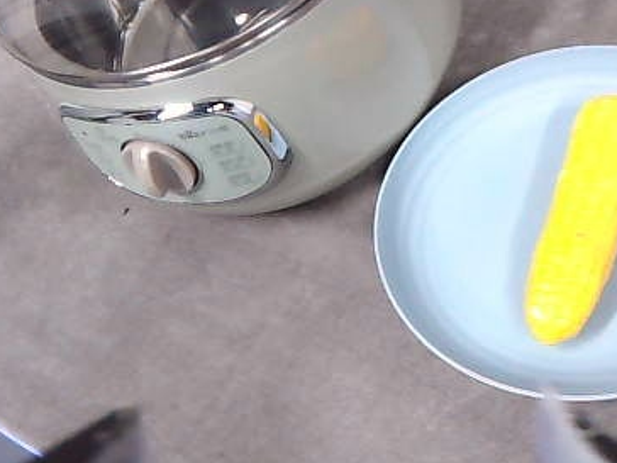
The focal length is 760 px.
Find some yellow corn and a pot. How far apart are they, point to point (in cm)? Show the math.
Yellow corn: at (612, 138), depth ≈ 36.7 cm
Pot: at (236, 36), depth ≈ 33.4 cm
Difference across the image ≈ 18.0 cm
Depth difference = 36.7 - 33.4 = 3.3 cm
Total distance = √(difference across the image² + depth difference²) = √(18.0² + 3.3²) = 18.3 cm
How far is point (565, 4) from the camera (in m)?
0.464
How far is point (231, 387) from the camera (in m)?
0.414
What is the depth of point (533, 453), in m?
0.350
